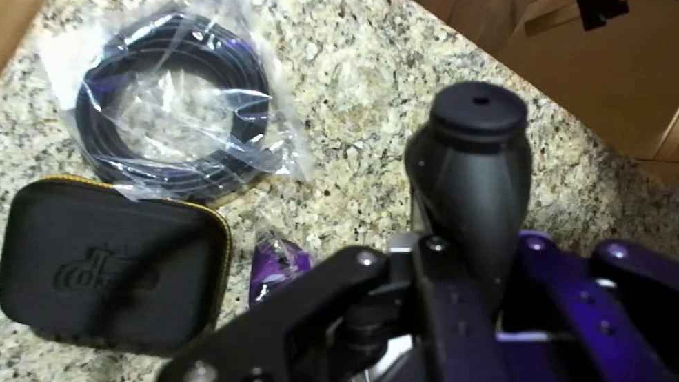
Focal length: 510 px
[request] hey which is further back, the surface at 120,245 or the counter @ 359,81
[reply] The counter @ 359,81
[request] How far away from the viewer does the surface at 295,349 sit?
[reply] Approx. 10.0 centimetres
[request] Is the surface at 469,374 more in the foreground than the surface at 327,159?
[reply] Yes
